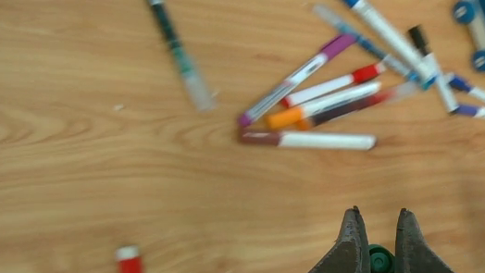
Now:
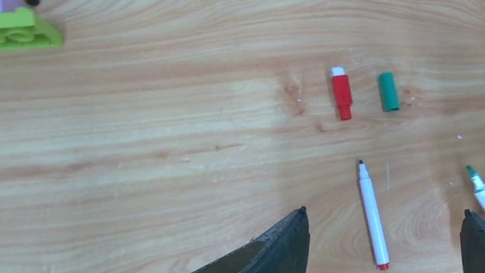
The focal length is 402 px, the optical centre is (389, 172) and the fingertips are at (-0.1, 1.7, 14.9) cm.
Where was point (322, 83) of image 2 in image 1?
[104, 265]
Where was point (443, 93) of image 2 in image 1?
[269, 262]
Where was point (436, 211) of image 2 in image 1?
out of view
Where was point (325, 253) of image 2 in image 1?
out of view
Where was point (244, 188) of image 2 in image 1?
out of view
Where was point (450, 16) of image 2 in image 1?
[278, 172]
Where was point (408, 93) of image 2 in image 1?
[224, 266]
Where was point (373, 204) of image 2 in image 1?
out of view
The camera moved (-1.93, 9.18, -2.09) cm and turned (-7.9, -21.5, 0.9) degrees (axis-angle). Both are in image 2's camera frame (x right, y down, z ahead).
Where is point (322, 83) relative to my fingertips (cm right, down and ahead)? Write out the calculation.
Match in image 1: (104, 265)
Lens distortion: small
With the camera's turn undone = (104, 265) rotated by (7.9, 21.5, -0.9) degrees = (294, 200)
Shift in y = 200 - 83 = 117 px
Pixels from centre = 200 - 172 = 28 px
Depth = (focal length · move down - pixels from centre · move ahead) / shift = (402 · 9.18 - 28 · (-2.09)) / 117 = (3690.36 - (-58.52)) / 117 = 3748.88 / 117 = 32.0 cm
Right of the camera = (x - centre x) · depth / focal length = (322 - 389) · 32.0 / 402 = -5.3 cm
Down from the camera = (y - centre y) · depth / focal length = (83 - 172) · 32.0 / 402 = -7.1 cm
From the fingertips = (right, down, depth) - fingertips = (-5.3, -7.1, 32.0) - (-0.1, 1.7, 14.9) = (-5.2, -8.8, 17.1) cm
Would the fingertips close on that exact spot? no
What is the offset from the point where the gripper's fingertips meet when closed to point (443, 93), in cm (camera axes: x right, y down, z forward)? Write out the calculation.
Match in image 1: (269, 262)
Lens distortion: small
With the camera's turn undone = (269, 262) rotated by (7.9, 21.5, -0.9) degrees = (425, 203)
Shift in y = 203 - 93 = 110 px
Pixels from centre = 203 - 172 = 31 px
Depth = (focal length · move down - pixels from centre · move ahead) / shift = (402 · 9.18 - 31 · (-2.09)) / 110 = (3690.36 - (-64.79)) / 110 = 3755.15 / 110 = 34.1 cm
Right of the camera = (x - centre x) · depth / focal length = (443 - 389) · 34.1 / 402 = 4.6 cm
Down from the camera = (y - centre y) · depth / focal length = (93 - 172) · 34.1 / 402 = -6.7 cm
From the fingertips = (right, down, depth) - fingertips = (4.6, -6.7, 34.1) - (-0.1, 1.7, 14.9) = (4.7, -8.4, 19.2) cm
Would the fingertips close on that exact spot? no
